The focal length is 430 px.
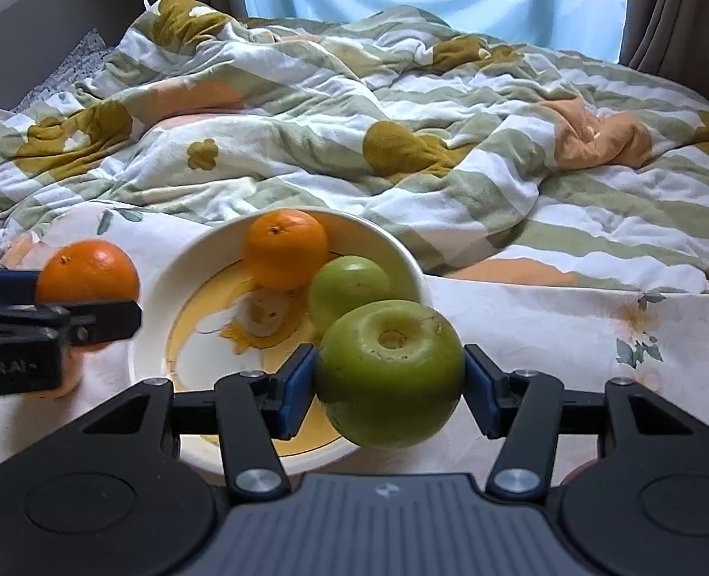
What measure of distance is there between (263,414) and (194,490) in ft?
0.13

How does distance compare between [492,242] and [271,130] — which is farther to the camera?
[271,130]

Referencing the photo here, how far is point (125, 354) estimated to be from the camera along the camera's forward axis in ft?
0.97

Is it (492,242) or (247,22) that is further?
(247,22)

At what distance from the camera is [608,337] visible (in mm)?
263

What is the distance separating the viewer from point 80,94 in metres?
0.91

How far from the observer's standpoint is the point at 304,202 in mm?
659

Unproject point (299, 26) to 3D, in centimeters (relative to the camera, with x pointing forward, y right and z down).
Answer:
(115.0, -17.7, -77.7)

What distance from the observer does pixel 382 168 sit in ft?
2.18

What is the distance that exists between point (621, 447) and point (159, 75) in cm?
118.2

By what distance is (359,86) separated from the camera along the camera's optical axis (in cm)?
80.2

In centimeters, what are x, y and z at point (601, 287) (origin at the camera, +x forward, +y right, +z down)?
(44.6, 28.0, 0.4)

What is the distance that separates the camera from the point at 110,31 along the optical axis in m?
1.20

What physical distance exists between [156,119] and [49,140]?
0.973 feet

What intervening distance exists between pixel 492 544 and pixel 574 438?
0.20 meters

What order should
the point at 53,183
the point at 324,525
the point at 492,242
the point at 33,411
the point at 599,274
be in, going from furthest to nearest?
1. the point at 53,183
2. the point at 492,242
3. the point at 599,274
4. the point at 33,411
5. the point at 324,525

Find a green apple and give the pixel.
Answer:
[389, 379]

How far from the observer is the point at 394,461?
0.23 meters
